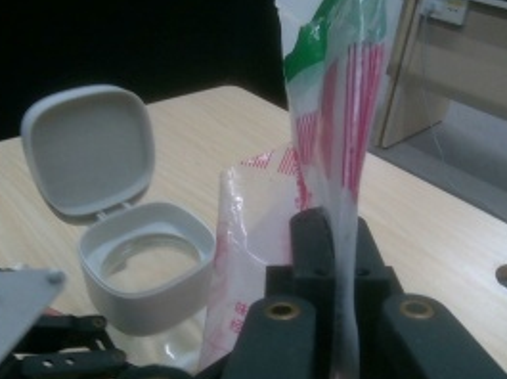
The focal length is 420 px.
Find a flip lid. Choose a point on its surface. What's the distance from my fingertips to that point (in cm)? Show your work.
Where the fingertips would meet: at (317, 236), depth ≈ 11.2 cm
Flip lid: at (87, 131), depth ≈ 24.2 cm
Ahead = object depth - fingertip depth = 24.2 - 11.2 = 13.0 cm
Right of the fingertips ≈ -12.4 cm
Down from the fingertips ≈ -5.4 cm
Straight-line distance = sqrt(ahead^2 + right^2 + down^2) = sqrt(13.0^2 + (-12.4)^2 + (-5.4)^2) = 18.8 cm
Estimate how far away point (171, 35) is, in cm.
69.7
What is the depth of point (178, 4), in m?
0.680
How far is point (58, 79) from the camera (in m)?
0.599
